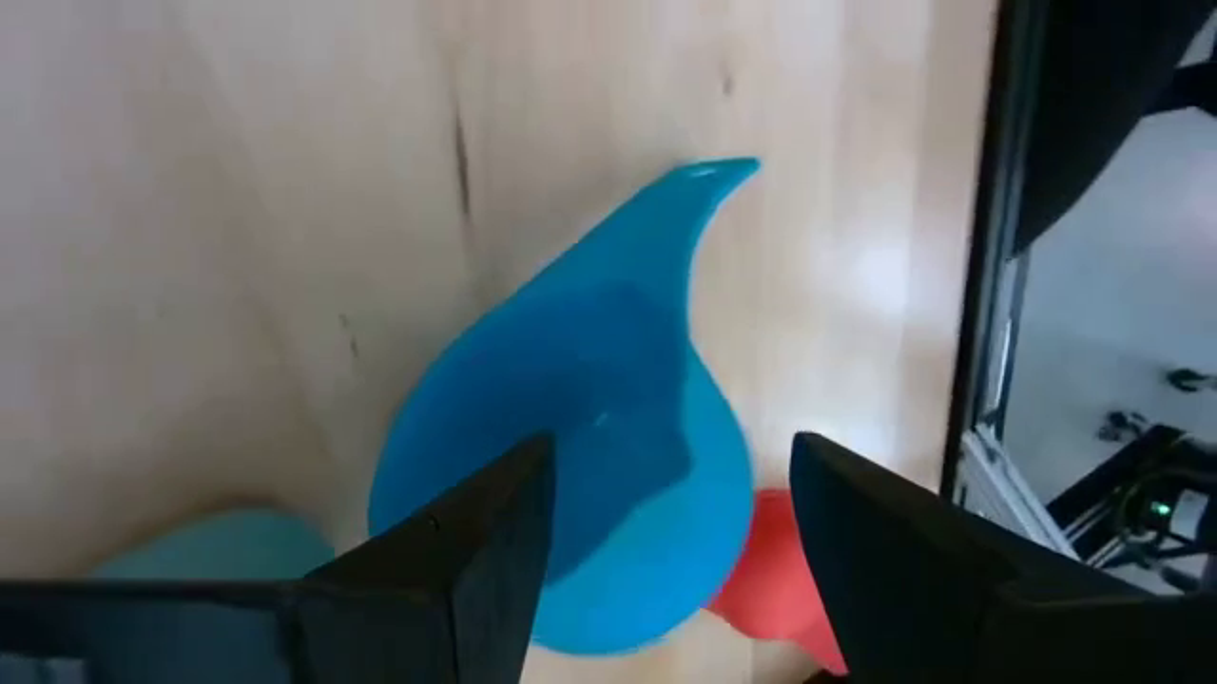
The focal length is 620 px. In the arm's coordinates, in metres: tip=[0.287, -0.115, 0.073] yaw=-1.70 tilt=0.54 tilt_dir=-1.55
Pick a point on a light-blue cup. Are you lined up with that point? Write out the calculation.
Light-blue cup: at (577, 342)
Spot straight below the gripper: (615, 420)
Gap right in the image ≈ -0.001 m
Gap up in the image ≈ 0.012 m
Image right, in the arm's axes = (cos(yaw), sin(yaw)) = (cos(-1.70), sin(-1.70)) = (-0.129, -0.992)
Image up, in the arm's axes = (-sin(yaw), cos(yaw)) = (0.992, -0.129)
Move = gap right × image right + gap up × image up = -0.001 × (-0.129, -0.992) + 0.012 × (0.992, -0.129) = (0.012, -0.001) m
Target = tip + move = (0.287, -0.115) + (0.012, -0.001) = (0.299, -0.116) m
Distance to move = √(0.012² + (-0.001)²) = 0.012 m
Lined up (within 0.02 m)? 0.012 < 0.02, so yes
